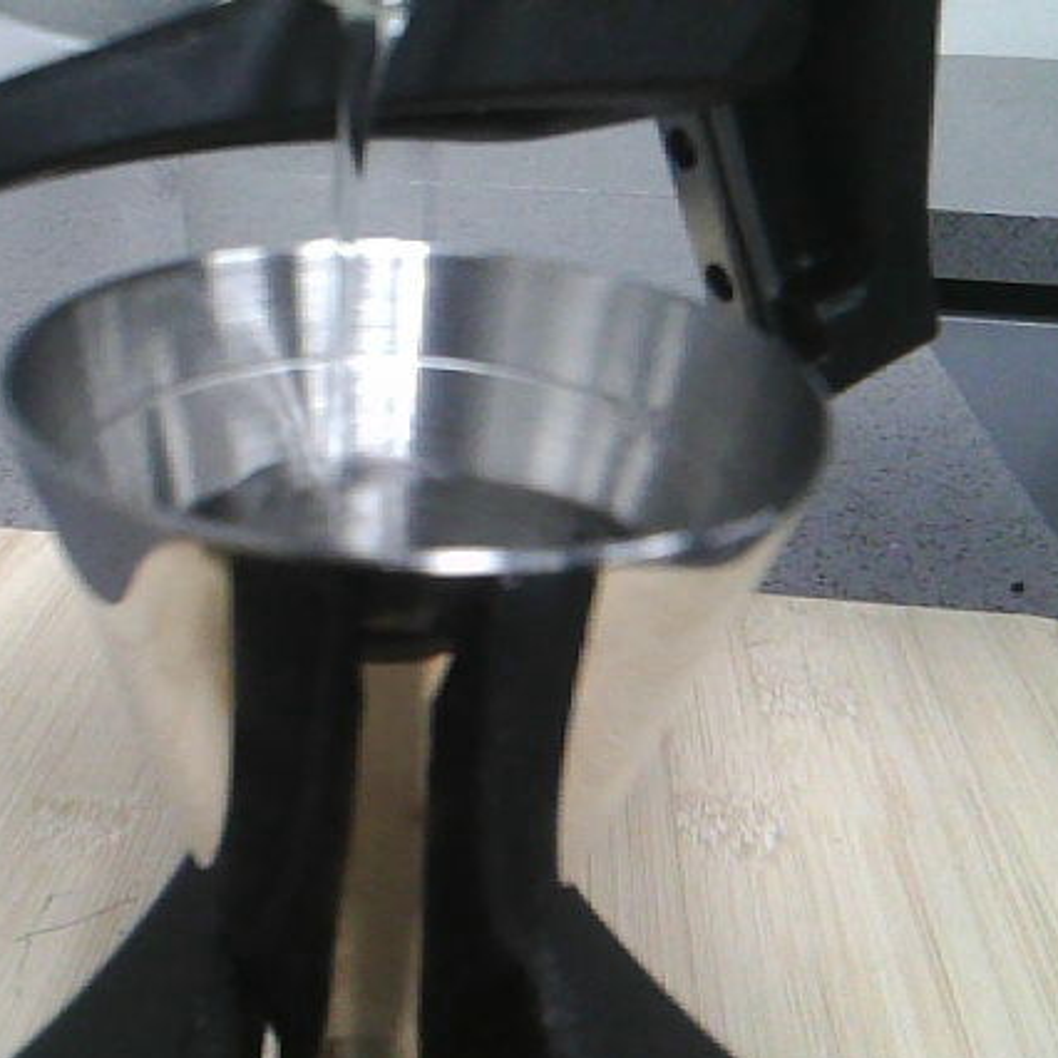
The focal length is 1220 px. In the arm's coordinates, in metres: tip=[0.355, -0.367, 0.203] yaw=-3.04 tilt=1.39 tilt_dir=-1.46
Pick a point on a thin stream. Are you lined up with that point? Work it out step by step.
Thin stream: at (358, 150)
Going straight down, the gripper lands at: (367, 894)
Offset right in the picture ~ 0.000 m
Offset up in the picture ~ 0.023 m
Picture right, in the arm's axes = (cos(yaw), sin(yaw)) = (cos(-3.04), sin(-3.04)) = (-0.995, -0.101)
Picture up, in the arm's axes = (-sin(yaw), cos(yaw)) = (0.101, -0.995)
Move = offset right * picture right + offset up * picture up = 0.000 * (-0.995, -0.101) + 0.023 * (0.101, -0.995) = (0.002, -0.023) m
Target = tip + move = (0.355, -0.367) + (0.002, -0.023) = (0.357, -0.390) m
Length of the move = sqrt(0.002**2 + (-0.023)**2) = 0.023 m
Lined up (within 0.02 m)? 0.023 >= 0.02, so no
